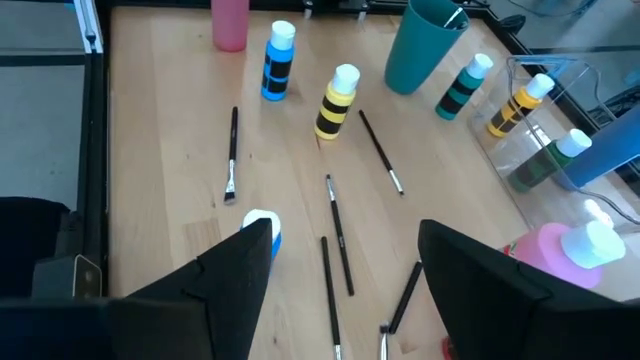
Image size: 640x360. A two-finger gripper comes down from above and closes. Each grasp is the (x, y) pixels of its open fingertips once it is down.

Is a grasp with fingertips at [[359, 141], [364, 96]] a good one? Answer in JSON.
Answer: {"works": false, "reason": "slips"}

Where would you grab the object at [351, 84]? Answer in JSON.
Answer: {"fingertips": [[318, 85], [361, 101]]}

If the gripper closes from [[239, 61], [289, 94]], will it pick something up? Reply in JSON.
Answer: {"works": false, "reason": "misses"}

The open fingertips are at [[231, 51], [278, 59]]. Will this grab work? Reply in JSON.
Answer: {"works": false, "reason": "finger_hits_object"}

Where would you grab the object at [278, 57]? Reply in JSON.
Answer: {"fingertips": [[257, 47], [301, 56]]}

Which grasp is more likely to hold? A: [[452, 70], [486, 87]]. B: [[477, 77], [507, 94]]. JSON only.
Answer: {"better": "A", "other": "finger_hits_object"}

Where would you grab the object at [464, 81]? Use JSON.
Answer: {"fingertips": [[453, 68], [486, 89]]}

